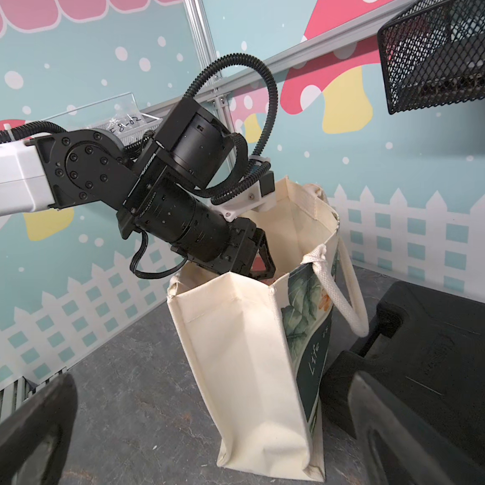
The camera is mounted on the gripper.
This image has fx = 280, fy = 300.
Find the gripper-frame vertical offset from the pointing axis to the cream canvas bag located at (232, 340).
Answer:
133 millimeters down.
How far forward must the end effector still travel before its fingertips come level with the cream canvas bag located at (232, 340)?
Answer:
153 millimeters.
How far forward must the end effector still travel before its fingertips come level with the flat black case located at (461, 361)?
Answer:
168 millimeters.
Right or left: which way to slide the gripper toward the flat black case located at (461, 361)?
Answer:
Right.
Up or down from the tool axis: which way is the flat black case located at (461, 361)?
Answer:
Down.
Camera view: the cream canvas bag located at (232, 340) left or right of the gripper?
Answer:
Right.
